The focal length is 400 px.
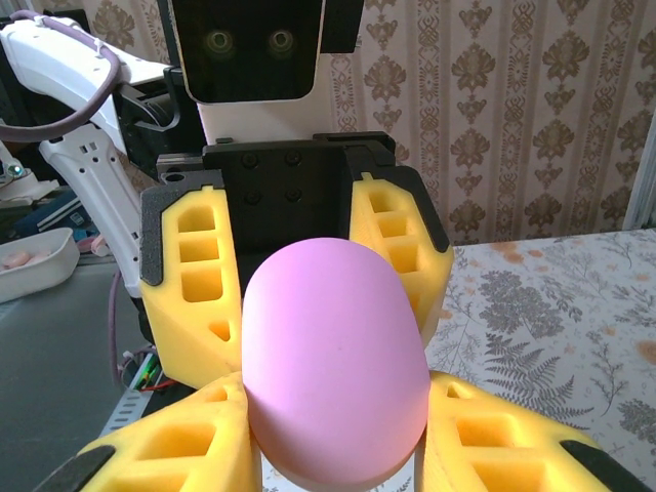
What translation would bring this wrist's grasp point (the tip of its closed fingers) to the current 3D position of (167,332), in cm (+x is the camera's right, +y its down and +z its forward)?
(-4.3, -1.3, 1.0)

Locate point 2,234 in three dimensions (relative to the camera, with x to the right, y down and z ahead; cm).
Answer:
(-81.0, -2.8, 97.5)

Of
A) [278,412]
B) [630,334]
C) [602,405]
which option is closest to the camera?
[278,412]

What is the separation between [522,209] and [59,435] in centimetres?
81.8

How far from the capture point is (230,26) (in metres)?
0.12

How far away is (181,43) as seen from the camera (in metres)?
0.12

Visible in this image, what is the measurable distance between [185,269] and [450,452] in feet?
0.26

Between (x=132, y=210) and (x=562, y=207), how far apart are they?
0.74 metres

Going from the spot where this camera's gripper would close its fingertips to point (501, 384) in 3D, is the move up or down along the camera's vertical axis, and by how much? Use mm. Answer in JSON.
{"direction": "down", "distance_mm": 128}

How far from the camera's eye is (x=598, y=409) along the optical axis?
425 mm

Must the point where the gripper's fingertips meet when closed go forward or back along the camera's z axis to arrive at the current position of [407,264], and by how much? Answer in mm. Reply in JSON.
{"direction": "forward", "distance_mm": 32}

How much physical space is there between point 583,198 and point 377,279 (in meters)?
0.81

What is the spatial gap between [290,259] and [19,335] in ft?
2.61

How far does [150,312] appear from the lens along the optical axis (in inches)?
4.12

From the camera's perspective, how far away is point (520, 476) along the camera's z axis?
0.192ft

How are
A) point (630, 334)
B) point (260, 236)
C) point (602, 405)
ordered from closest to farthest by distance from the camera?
point (260, 236), point (602, 405), point (630, 334)

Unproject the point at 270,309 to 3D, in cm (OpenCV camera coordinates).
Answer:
(-1.4, 1.4, 9.1)

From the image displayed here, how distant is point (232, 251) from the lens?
4.59 inches

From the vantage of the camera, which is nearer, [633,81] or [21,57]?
[21,57]

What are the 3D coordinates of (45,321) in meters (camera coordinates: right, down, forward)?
(-0.508, 0.135, 0.705)

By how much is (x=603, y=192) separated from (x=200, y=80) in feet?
2.71

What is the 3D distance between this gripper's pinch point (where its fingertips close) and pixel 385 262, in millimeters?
35

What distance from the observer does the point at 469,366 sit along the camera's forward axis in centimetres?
49.8

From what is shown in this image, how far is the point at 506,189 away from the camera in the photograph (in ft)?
2.45

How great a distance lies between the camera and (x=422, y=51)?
25.02 inches

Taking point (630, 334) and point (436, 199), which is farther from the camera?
point (436, 199)

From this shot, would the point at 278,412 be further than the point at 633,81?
No
